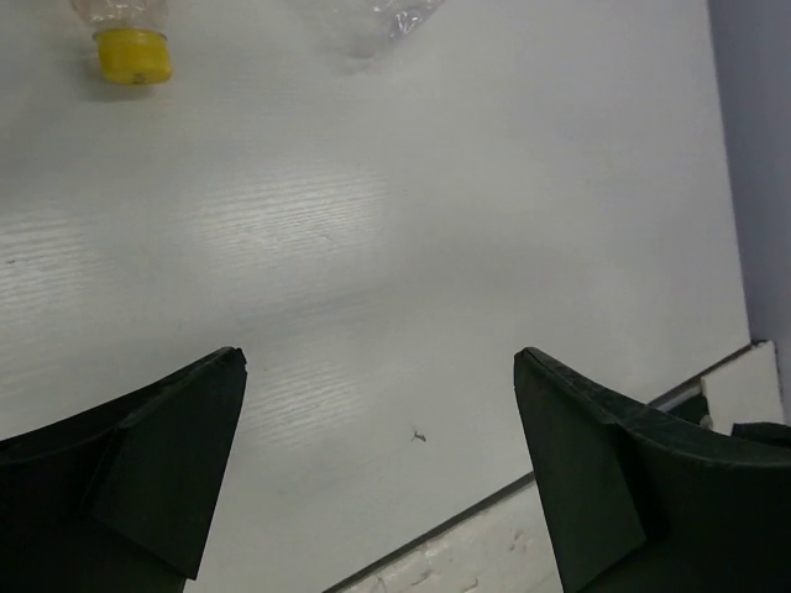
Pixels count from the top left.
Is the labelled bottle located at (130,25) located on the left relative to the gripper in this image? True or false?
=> true
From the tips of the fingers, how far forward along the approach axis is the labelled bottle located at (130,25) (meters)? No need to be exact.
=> around 0.17 m
